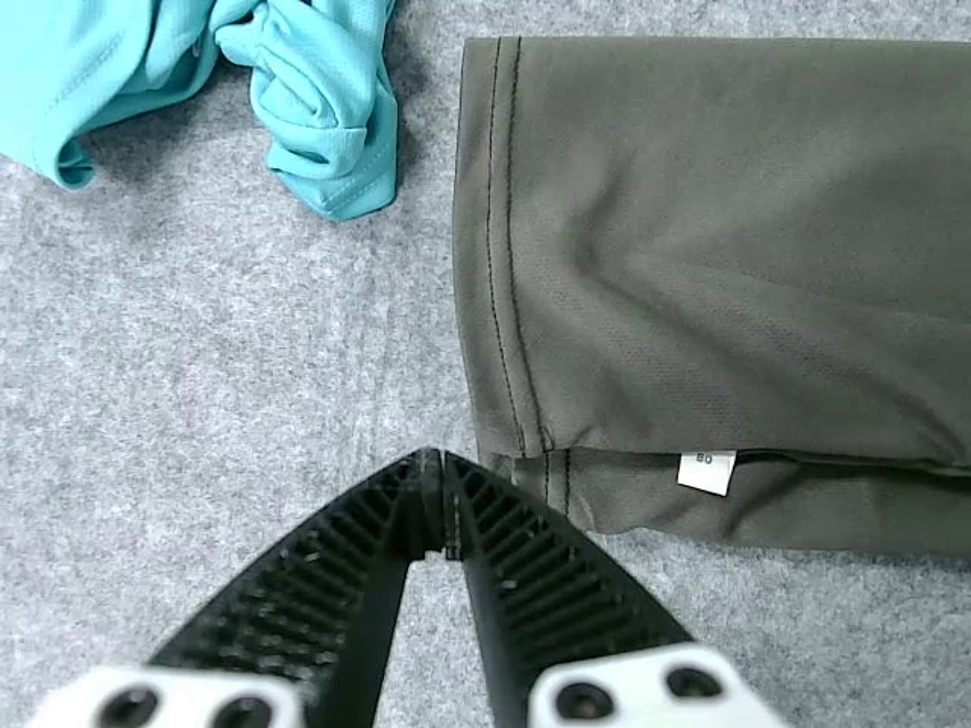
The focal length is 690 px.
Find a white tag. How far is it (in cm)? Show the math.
Location: (706, 472)
Endpoints: (680, 462), (731, 474)
Size in the image = √((731 − 680)² + (474 − 462)²) = 52 px
True size ≈ 1.5 cm
Distance from the camera = focal length × true size ÷ size in the image = 690 × 1.5 ÷ 52 = 19.9 cm
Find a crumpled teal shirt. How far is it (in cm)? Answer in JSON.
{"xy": [311, 103], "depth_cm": 19.9}
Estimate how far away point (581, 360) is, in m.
0.214
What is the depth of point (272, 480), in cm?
23.7
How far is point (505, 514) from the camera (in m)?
0.111
